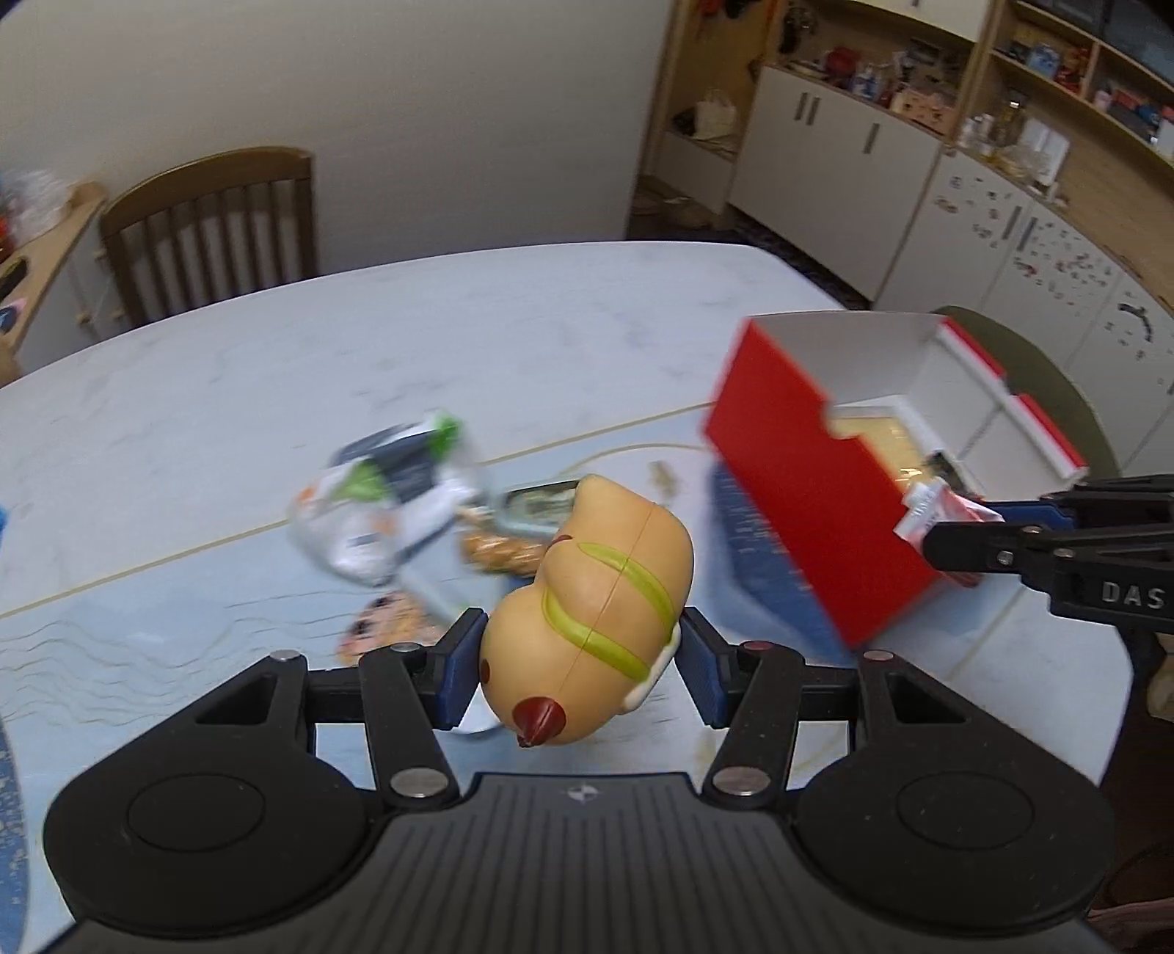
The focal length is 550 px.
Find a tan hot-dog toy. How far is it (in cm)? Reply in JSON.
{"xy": [591, 614], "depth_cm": 12.4}
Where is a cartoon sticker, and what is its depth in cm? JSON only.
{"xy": [384, 622], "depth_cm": 25.6}
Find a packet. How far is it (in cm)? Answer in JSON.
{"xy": [943, 514], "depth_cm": 19.4}
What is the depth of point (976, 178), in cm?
135.2
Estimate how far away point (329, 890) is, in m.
0.040
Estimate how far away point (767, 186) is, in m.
2.218
